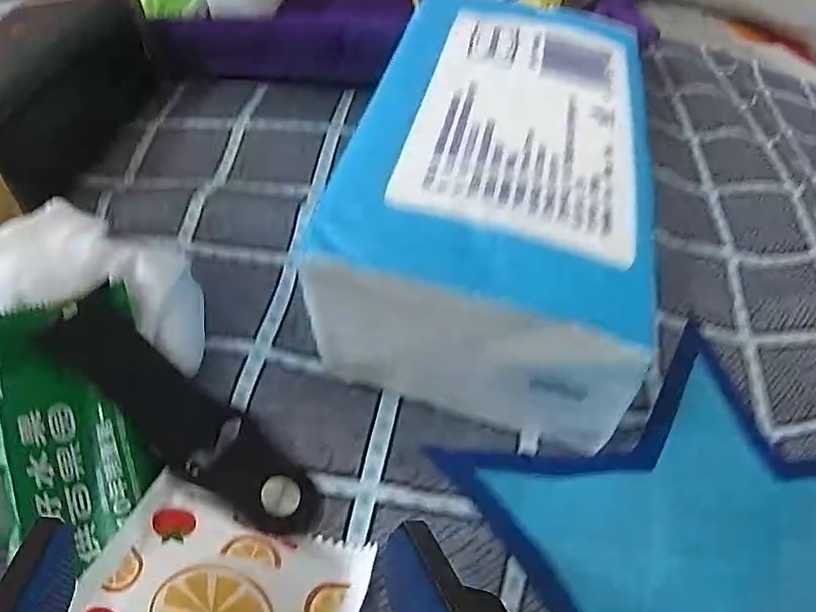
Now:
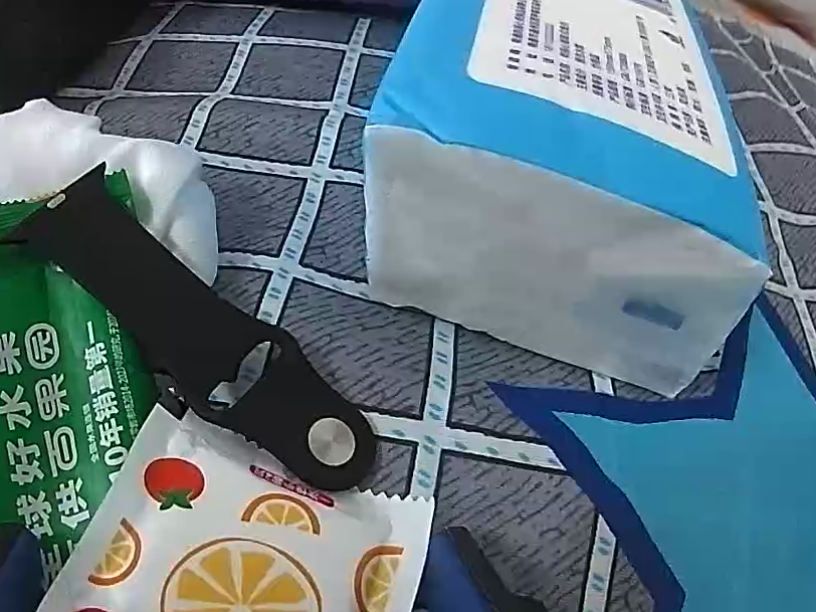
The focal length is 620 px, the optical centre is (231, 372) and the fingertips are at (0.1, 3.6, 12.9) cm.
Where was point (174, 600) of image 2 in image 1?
[160, 606]
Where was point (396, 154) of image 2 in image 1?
[324, 276]
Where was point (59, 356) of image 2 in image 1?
[75, 430]
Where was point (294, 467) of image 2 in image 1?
[255, 517]
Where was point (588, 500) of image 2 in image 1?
[500, 544]
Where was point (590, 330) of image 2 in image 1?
[510, 400]
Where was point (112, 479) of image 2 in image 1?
[119, 524]
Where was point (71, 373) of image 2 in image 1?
[85, 444]
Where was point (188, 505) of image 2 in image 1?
[181, 539]
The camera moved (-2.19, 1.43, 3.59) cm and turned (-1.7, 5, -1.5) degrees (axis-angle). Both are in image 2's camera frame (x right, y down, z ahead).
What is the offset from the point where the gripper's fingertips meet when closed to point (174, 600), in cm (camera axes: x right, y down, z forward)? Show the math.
Match in image 1: (160, 606)
Lens distortion: small
With the camera's turn undone = (160, 606) rotated by (1.7, -5, 1.5) degrees = (100, 586)
Parallax in x = 100 - 174 = -74 px
Pixels from centre = 100 - 231 = -131 px
Depth = (focal length * move right - pixels from centre * move ahead) / parallax = (620 * (-2.19) - (-131) * 3.59) / (-74) = (-1357.8 - (-470.29)) / (-74) = -887.51 / (-74) = 12.0 cm
Right of the camera: about -1.2 cm
Down from the camera: about 4.6 cm
From the fingertips = (right, down, depth) - fingertips = (-1.2, 4.6, 12.0) - (0.1, 3.6, 12.9) = (-1.3, 1.0, -0.9) cm
Between the fingers? yes
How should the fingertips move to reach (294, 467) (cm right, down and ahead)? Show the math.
Match in image 1: (255, 517)
Lens distortion: small
With the camera's turn undone = (255, 517) rotated by (1.7, -5, 1.5) degrees = (197, 498)
Parallax in x = 197 - 294 = -97 px
Pixels from centre = 197 - 231 = -34 px
Depth = (focal length * move right - pixels from centre * move ahead) / parallax = (620 * (-2.19) - (-34) * 3.59) / (-97) = (-1357.8 - (-122.06)) / (-97) = -1235.74 / (-97) = 12.7 cm
Right of the camera = (x - centre x) * depth / focal length = (294 - 231) * 12.7 / 620 = 1.3 cm
Down from the camera = (y - centre y) * depth / focal length = (467 - 372) * 12.7 / 620 = 1.9 cm
From the fingertips = (right, down, depth) - fingertips = (1.3, 1.9, 12.7) - (0.1, 3.6, 12.9) = (1.2, -1.7, -0.2) cm
Between the fingers? maybe
